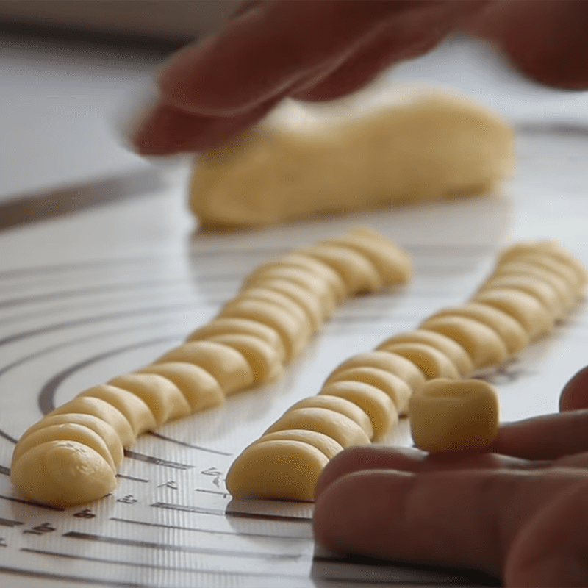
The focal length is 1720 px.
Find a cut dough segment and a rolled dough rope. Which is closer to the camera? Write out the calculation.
Cut dough segment: at (353, 157), depth ≈ 61.3 cm
Rolled dough rope: at (205, 379), depth ≈ 41.9 cm
Depths: 41.9 < 61.3
Answer: rolled dough rope
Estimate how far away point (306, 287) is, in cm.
49.0
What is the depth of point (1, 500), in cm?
36.7
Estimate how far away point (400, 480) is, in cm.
33.1
